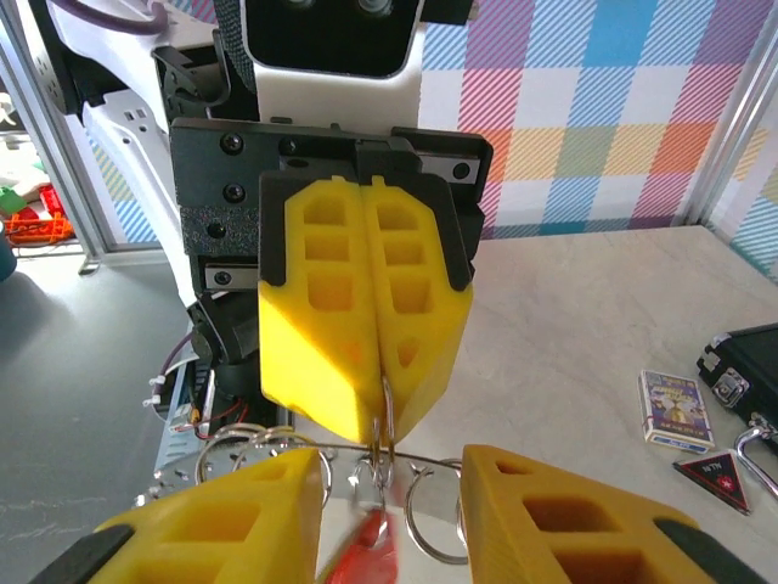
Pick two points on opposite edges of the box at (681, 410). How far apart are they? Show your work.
Real size ~ 6.9 cm
Edges: (642, 415), (704, 408)
Size in the image = sqrt((704 - 642)**2 + (415 - 408)**2) = 62 px
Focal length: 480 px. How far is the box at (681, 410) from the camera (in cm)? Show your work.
Depth = focal length * real size / size in the image = 480 * 6.9 / 62 = 53.4 cm
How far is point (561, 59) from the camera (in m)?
0.67
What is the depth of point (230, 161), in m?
0.14
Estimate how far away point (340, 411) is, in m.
0.10
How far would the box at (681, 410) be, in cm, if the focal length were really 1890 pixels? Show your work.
Depth = focal length * real size / size in the image = 1890 * 6.9 / 62 = 210.3 cm
